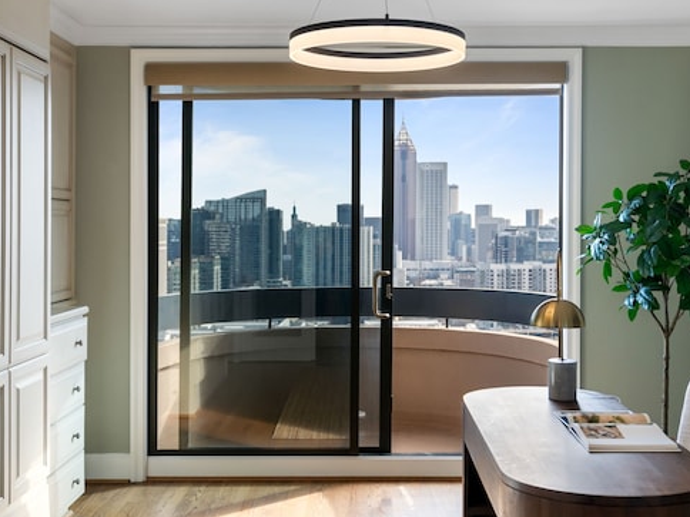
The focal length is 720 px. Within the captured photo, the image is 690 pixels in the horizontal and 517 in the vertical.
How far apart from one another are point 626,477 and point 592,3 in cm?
258

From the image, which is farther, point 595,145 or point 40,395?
point 595,145

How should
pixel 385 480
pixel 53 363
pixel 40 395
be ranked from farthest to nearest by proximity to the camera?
pixel 385 480
pixel 53 363
pixel 40 395

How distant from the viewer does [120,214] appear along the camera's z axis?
13.4 feet

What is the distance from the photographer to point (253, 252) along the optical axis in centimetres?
420

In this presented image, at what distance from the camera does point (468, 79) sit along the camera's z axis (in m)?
3.97

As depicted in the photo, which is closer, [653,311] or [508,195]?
[653,311]

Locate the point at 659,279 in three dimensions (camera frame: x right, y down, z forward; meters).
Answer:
(1.55, 0.10, 3.49)

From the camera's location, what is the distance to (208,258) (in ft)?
13.8

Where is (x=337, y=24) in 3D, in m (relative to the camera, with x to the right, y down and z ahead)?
(-0.02, -0.74, 2.31)

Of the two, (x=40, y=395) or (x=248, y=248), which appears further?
(x=248, y=248)

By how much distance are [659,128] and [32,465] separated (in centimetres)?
348

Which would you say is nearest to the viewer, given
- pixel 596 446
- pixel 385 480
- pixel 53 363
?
pixel 596 446

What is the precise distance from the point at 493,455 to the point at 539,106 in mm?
3045

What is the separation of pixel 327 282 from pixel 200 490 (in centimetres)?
134

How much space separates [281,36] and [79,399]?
2202mm

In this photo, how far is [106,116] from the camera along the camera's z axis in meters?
4.08

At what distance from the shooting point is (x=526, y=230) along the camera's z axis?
4.55 meters

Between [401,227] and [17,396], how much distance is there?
250 cm

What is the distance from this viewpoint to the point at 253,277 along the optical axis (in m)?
4.20

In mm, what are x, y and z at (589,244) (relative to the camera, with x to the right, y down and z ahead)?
(1247, -73, 3631)

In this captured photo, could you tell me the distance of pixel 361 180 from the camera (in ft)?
13.7

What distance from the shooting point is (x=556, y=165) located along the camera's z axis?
173 inches
